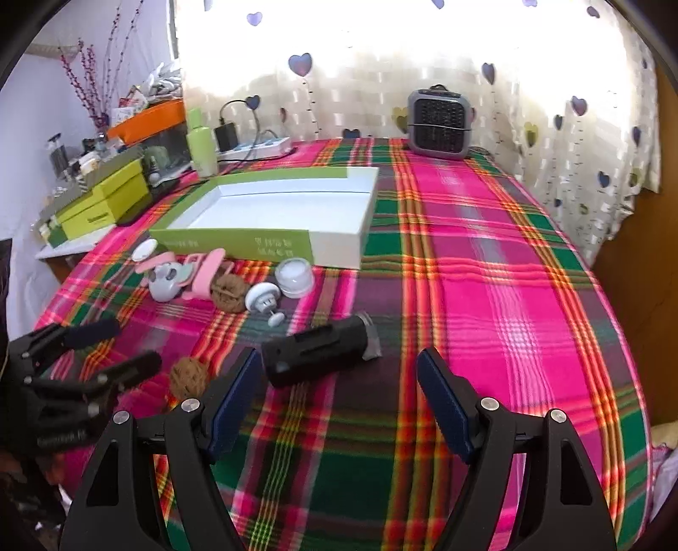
The distance from the camera to the spot at pixel column 123, row 341 is 6.7 inches.
Comparing the spot at pixel column 475, row 130 and the spot at pixel column 181, row 265, the smaller distance from the camera belongs to the spot at pixel column 181, row 265.
The spot at pixel column 218, row 92 is at a depth of 20.6 inches.
Looking through the camera, the spot at pixel column 424, row 319 is about 6.5 inches away.
In camera coordinates, the spot at pixel column 156, row 114 has a depth of 17.3 inches.
From the viewpoint of this photo, the spot at pixel column 174, row 200 is 15.5 inches away.
A straight line from the spot at pixel column 424, row 319 to the spot at pixel column 123, row 341 would be 9.9 inches long.
